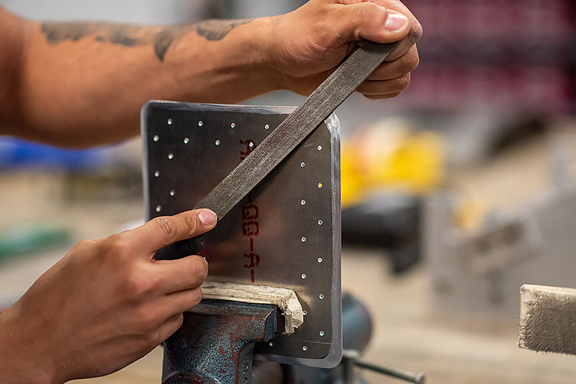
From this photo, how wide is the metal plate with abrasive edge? Roughly 0.194 metres
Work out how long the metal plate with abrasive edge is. Roughly 0.340 metres
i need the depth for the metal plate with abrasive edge Roughly 1.096 metres
